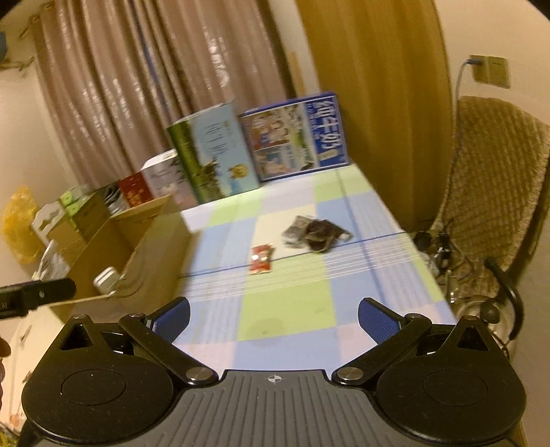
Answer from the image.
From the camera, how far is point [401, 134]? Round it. ~79 centimeters
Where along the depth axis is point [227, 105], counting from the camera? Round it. ~62 centimeters
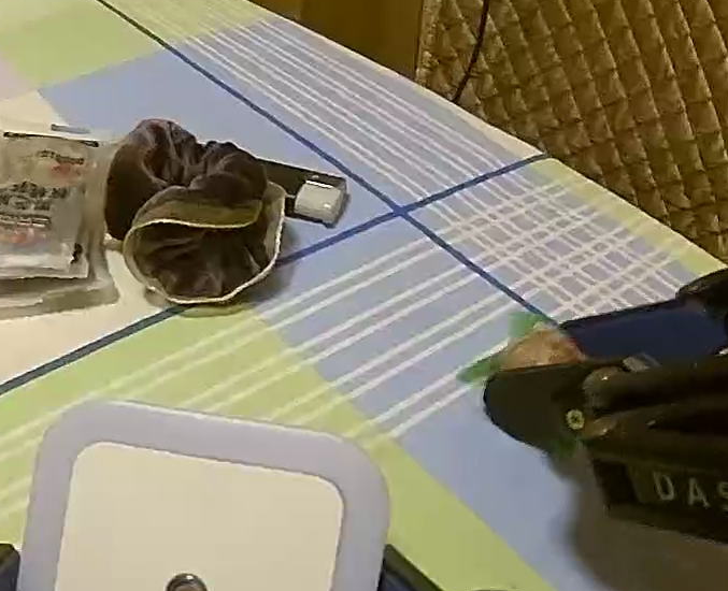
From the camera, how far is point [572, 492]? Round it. ~21 centimeters
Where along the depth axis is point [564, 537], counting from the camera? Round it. ~20 centimeters
